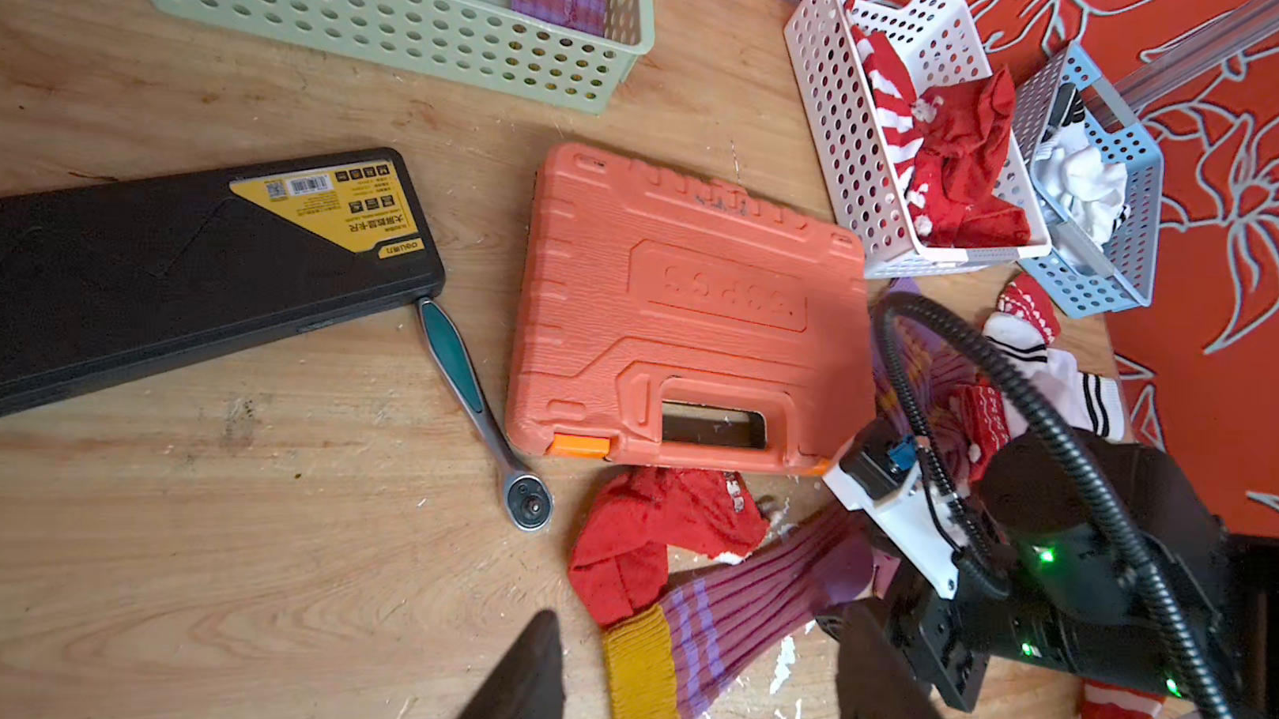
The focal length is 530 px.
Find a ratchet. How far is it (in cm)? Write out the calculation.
Location: (480, 400)
Endpoints: (420, 301), (542, 528)
Size in pixels = sqrt((542 - 420)^2 + (528 - 301)^2) = 258 px
Real size ≈ 14.7 cm
Depth = focal length * real size / size in pixels = 530 * 14.7 / 258 = 30.2 cm
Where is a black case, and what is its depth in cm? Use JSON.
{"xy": [160, 266], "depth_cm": 26.1}
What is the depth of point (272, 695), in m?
0.257
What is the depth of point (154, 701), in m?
0.239
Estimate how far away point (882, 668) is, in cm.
7.7
